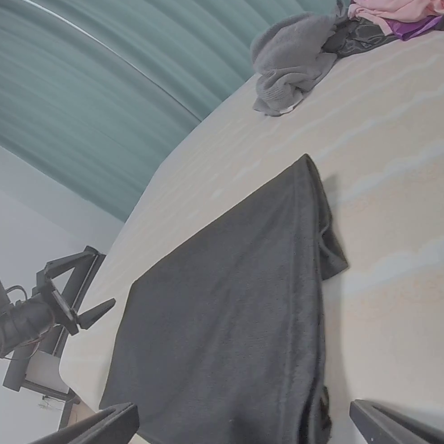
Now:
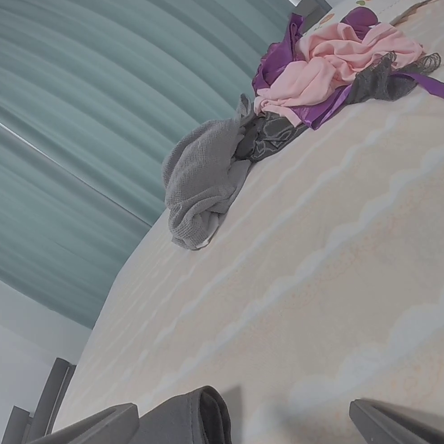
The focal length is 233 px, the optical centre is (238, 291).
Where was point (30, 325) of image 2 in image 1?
[64, 212]
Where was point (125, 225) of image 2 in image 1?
[175, 117]
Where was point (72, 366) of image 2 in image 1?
[101, 254]
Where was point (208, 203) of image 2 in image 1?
[297, 77]
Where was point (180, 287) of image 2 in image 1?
[261, 140]
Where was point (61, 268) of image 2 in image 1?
[102, 157]
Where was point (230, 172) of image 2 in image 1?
[318, 59]
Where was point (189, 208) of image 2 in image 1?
[281, 76]
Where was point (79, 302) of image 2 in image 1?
[115, 194]
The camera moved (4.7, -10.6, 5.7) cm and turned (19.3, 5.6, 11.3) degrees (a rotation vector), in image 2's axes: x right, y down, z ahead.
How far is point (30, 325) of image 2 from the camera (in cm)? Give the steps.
In image 1: (64, 212)
Lens distortion: too large to triangulate
Depth ≈ 189.4 cm
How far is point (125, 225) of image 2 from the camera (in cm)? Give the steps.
In image 1: (175, 117)
Lens distortion: too large to triangulate
Depth ≈ 162.9 cm
